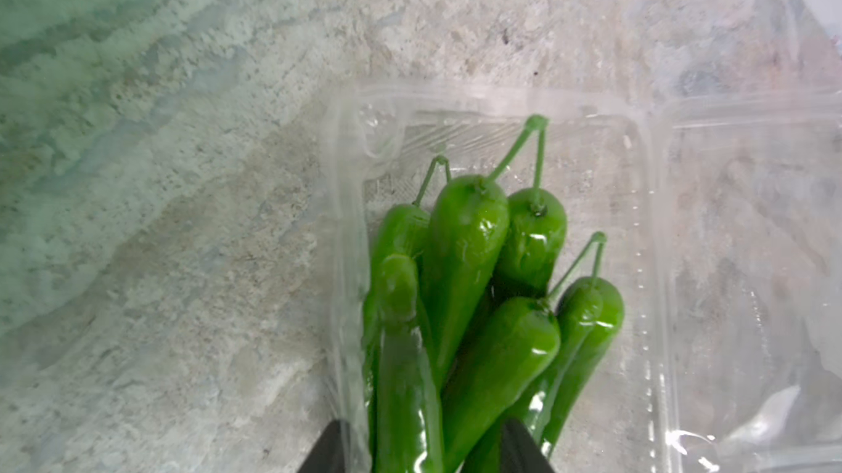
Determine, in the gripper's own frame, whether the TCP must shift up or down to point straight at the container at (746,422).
down
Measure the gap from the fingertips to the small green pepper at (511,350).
approximately 3.9 centimetres
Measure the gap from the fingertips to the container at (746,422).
approximately 31.8 centimetres
